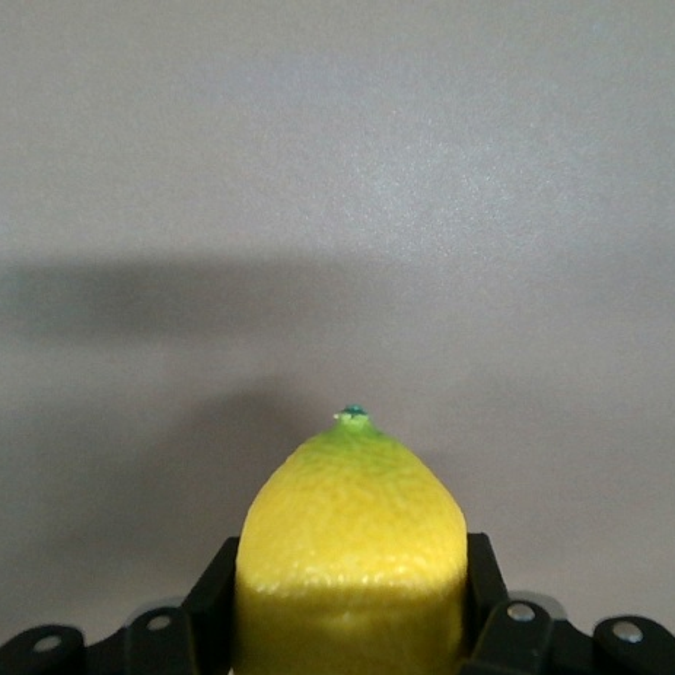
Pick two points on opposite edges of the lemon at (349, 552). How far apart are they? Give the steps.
Real span ~ 5.0 cm
Endpoints: (238, 552), (465, 552)
Apparent span = 465 - 238 = 227 px
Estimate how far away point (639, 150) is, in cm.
21.9
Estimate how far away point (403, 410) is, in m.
0.23
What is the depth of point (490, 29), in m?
0.20
